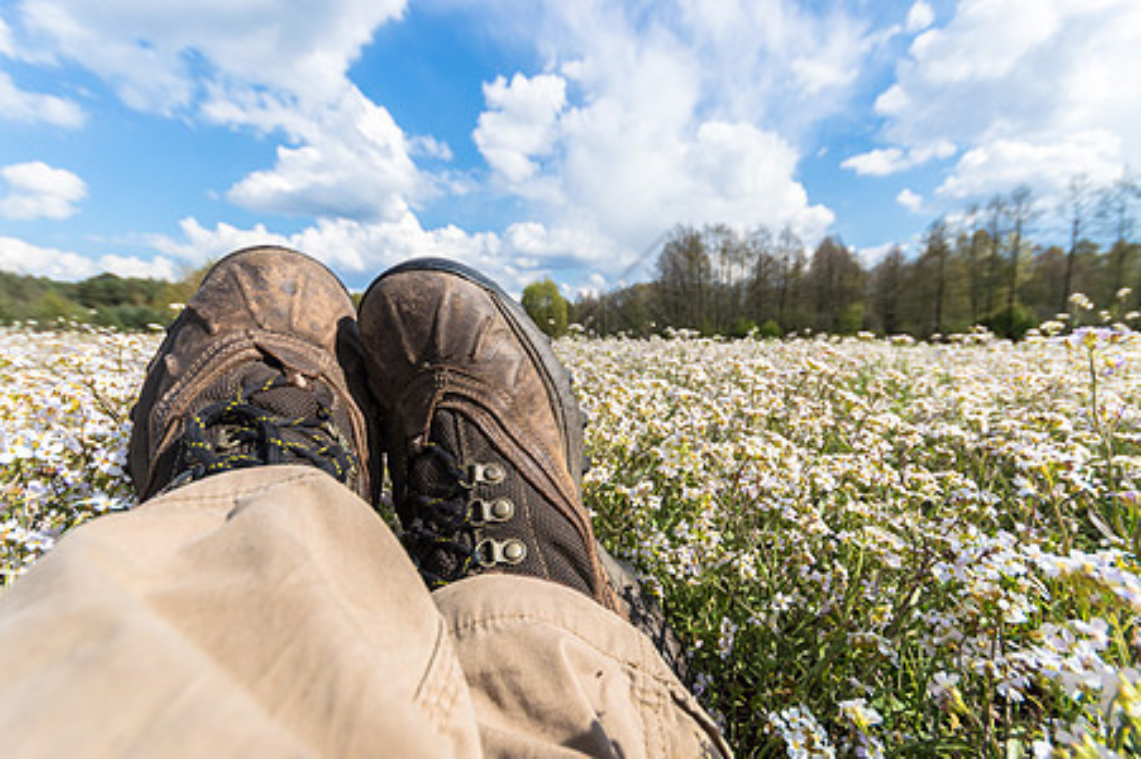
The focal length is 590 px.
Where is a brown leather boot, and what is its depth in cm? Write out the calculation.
Position in the image: (476, 431)
Endpoints: (408, 261), (610, 608)
Apparent size = sqrt((610 - 408)^2 + (608 - 261)^2) = 402 px
Real size: about 20.2 cm
Depth = focal length * real size / apparent size = 590 * 20.2 / 402 = 29.6 cm
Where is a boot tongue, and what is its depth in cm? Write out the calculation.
Position in the image: (269, 401)
Endpoints: (203, 395), (327, 393)
Apparent size = sqrt((327 - 203)^2 + (395 - 393)^2) = 124 px
Real size: about 6.0 cm
Depth = focal length * real size / apparent size = 590 * 6.0 / 124 = 28.5 cm
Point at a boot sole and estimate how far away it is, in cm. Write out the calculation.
Position in the image: (530, 345)
Endpoints: (438, 259), (583, 469)
Apparent size = sqrt((583 - 438)^2 + (469 - 259)^2) = 255 px
Real size: about 13.9 cm
Depth = focal length * real size / apparent size = 590 * 13.9 / 255 = 32.2 cm
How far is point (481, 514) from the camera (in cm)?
26.3
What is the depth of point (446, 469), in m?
0.28
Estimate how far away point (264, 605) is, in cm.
12.0
